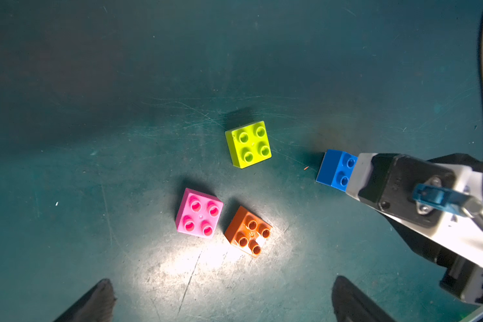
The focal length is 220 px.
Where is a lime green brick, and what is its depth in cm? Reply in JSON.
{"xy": [248, 144], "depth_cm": 18.7}
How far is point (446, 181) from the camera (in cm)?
12.0
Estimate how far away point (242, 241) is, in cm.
19.5
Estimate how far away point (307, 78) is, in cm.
21.5
